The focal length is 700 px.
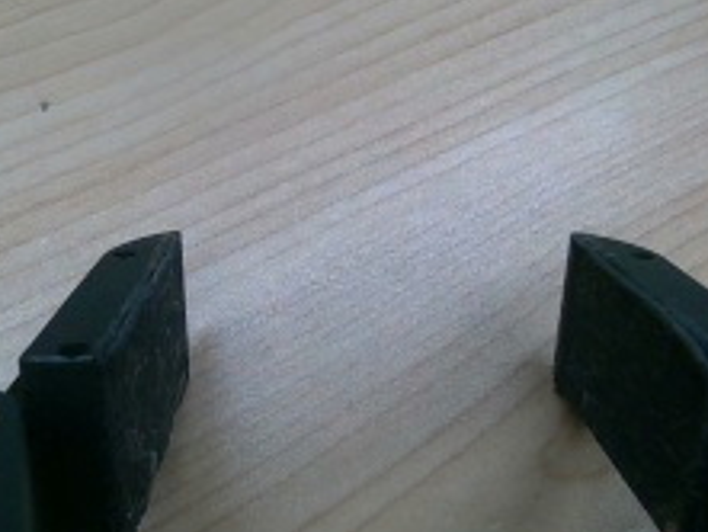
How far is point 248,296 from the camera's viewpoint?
139 millimetres

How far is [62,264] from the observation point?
12.9 cm

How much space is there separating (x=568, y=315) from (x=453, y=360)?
0.039 meters

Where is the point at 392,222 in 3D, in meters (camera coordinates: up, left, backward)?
(0.010, -0.009, -0.168)

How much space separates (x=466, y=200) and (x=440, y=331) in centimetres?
3.9

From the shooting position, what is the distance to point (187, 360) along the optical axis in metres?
0.119

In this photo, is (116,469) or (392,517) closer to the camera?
(116,469)

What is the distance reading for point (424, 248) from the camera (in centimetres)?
16.6

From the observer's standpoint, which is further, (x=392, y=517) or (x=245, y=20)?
(x=245, y=20)

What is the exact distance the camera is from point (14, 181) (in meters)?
0.137

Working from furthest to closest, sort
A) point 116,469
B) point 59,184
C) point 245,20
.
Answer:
point 245,20 → point 59,184 → point 116,469

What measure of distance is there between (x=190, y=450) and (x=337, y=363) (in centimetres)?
3.5

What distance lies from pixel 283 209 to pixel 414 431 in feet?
0.192

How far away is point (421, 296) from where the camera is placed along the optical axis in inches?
6.15

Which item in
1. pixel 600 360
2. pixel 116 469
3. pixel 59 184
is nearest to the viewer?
pixel 116 469

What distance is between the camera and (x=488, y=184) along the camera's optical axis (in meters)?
0.176

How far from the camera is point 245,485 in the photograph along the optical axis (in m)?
0.113

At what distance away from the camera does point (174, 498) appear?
0.108 meters

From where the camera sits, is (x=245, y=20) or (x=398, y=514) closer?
(x=398, y=514)

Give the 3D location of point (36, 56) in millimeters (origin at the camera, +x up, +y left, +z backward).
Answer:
(53, 79, -166)

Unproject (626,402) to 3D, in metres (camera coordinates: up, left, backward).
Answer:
(-0.017, -0.034, -0.091)

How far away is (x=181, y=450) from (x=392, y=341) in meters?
0.051

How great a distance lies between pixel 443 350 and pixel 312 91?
7.9cm
